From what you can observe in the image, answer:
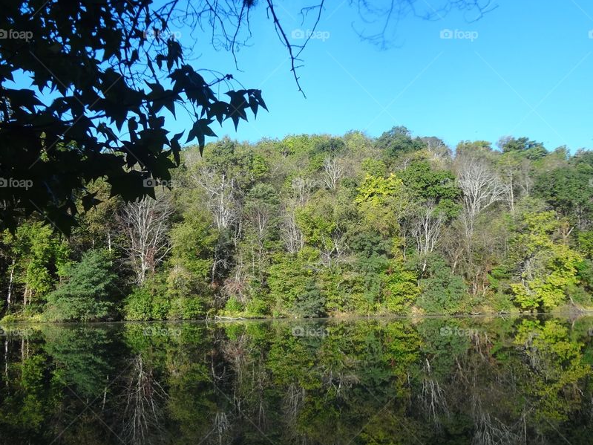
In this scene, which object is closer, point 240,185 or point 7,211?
point 7,211

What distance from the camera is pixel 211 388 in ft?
26.4

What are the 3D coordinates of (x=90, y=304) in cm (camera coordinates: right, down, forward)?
(-1055, 419, 2339)

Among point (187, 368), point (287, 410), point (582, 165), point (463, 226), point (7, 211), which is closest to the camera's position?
point (7, 211)

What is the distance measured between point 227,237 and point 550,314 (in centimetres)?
2081

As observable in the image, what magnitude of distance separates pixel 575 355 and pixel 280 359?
773 centimetres

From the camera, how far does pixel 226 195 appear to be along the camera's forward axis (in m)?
32.6

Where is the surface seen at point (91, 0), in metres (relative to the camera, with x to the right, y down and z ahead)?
(-0.97, -1.05, 2.17)

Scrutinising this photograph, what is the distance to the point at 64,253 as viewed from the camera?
24576 millimetres

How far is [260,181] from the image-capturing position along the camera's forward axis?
127 ft

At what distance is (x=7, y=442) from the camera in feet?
18.1

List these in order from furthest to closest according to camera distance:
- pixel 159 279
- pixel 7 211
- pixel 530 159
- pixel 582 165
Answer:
pixel 530 159 > pixel 582 165 > pixel 159 279 > pixel 7 211

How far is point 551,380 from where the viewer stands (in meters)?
8.80

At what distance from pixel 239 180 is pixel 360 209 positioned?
10.3 meters

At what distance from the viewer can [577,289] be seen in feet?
98.0

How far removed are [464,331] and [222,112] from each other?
18218 millimetres

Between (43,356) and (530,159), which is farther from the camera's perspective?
(530,159)

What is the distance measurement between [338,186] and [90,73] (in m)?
34.9

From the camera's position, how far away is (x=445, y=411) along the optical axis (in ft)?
22.1

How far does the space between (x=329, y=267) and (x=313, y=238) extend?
221cm

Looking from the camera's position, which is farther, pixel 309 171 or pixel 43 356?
pixel 309 171

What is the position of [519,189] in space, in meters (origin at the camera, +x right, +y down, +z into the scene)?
(18.67, -2.78, 38.28)

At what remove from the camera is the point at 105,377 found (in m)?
9.06
